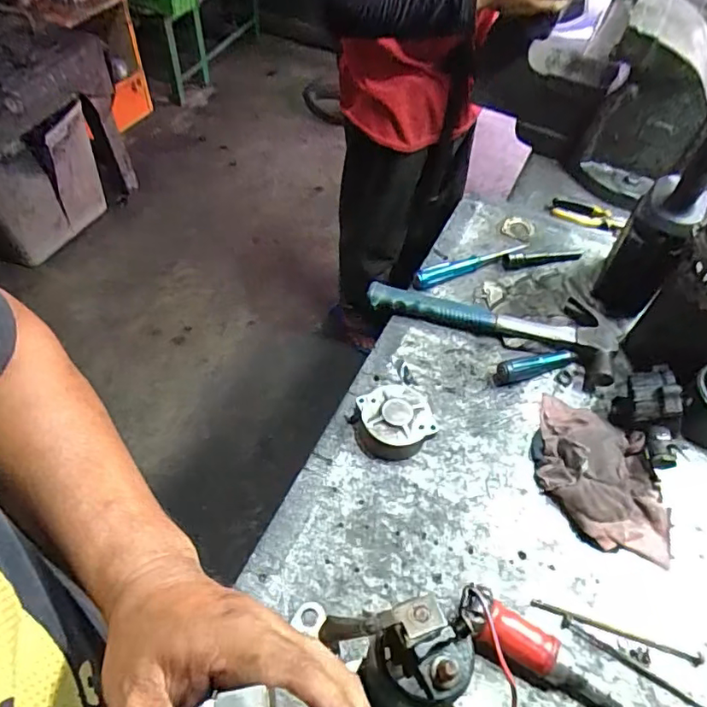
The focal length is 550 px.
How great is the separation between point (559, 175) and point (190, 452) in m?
1.180

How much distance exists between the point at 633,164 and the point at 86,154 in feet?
5.161

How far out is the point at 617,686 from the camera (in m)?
0.519

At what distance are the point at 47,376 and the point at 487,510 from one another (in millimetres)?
460

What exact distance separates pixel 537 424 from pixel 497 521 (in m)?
0.139

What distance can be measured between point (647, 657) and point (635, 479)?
190 mm

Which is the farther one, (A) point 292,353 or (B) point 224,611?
(A) point 292,353

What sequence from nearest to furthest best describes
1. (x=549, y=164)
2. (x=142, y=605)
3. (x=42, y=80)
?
(x=142, y=605)
(x=549, y=164)
(x=42, y=80)

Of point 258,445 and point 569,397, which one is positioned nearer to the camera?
point 569,397

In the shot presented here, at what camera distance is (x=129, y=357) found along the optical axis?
1671 mm

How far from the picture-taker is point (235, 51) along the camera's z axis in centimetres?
235.4

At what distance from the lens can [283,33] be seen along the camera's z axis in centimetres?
224.7

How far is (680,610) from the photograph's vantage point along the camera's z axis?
1.836 feet

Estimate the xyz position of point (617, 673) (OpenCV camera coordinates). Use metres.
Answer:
(0.251, 0.304, 0.524)

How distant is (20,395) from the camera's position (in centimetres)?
35.5

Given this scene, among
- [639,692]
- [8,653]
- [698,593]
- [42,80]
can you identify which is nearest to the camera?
[8,653]

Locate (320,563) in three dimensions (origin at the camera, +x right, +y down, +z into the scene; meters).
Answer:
(-0.034, 0.217, 0.570)

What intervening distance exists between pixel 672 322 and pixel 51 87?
1689mm

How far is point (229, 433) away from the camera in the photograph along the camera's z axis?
1602 millimetres

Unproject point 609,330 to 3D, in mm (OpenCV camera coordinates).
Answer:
(332, -29, 715)

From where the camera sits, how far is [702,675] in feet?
1.720

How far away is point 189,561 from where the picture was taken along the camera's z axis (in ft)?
1.101
